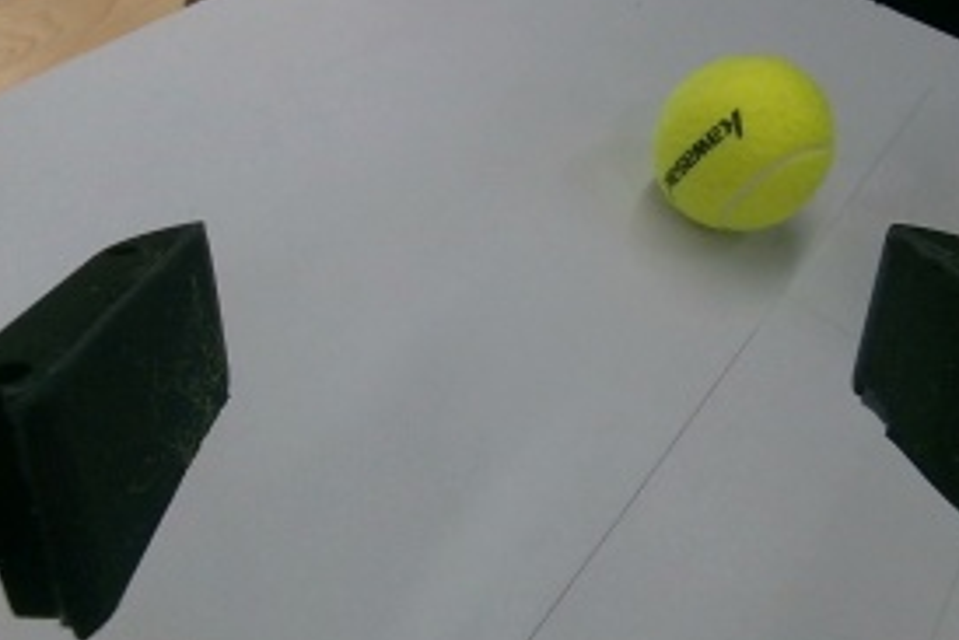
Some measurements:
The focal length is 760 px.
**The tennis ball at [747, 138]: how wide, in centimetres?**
6.3 cm.

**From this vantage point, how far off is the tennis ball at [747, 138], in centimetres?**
26.4 cm.

